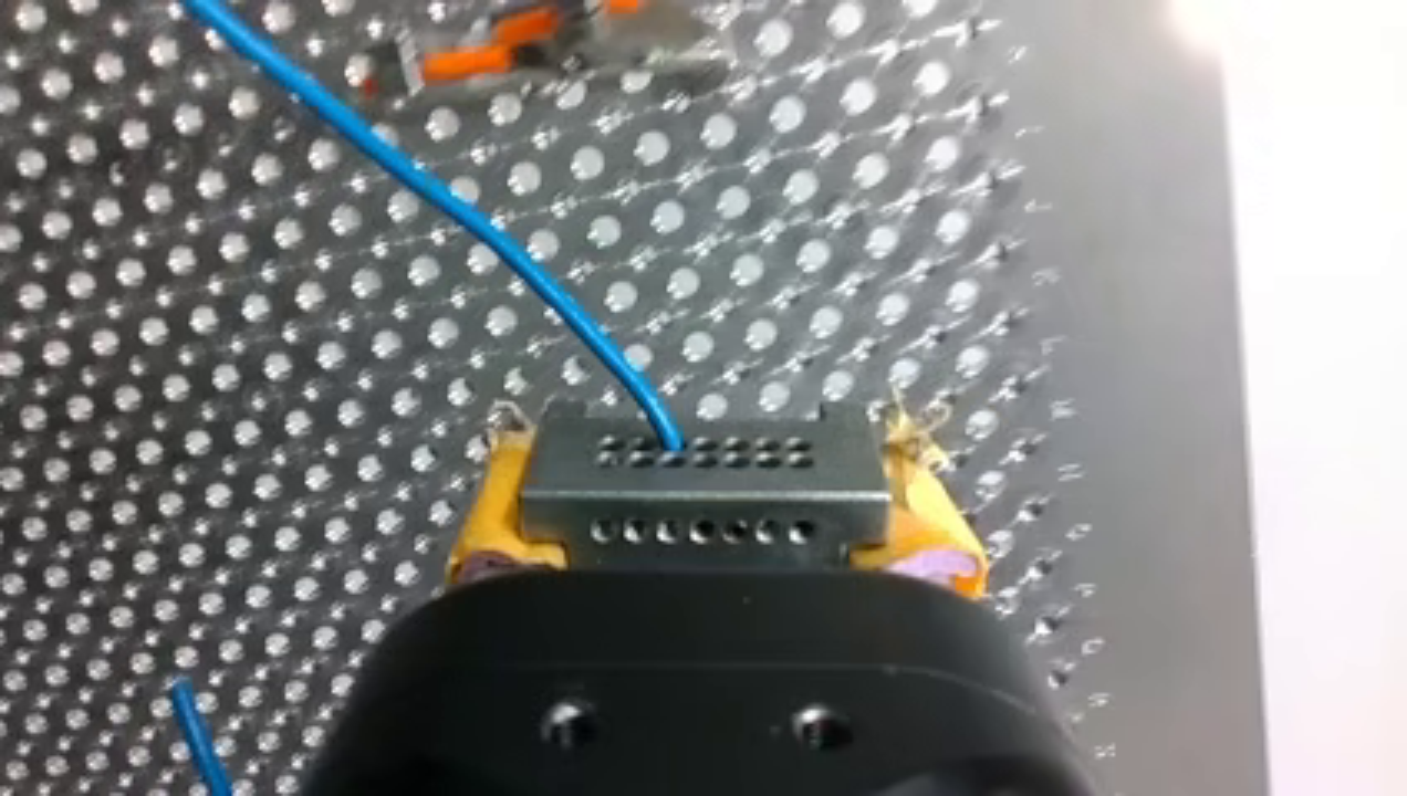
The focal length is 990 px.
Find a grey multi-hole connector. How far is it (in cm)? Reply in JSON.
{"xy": [768, 495], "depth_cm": 11.5}
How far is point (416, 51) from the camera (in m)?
0.292
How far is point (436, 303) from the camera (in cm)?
31.7
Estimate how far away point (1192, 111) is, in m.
0.265
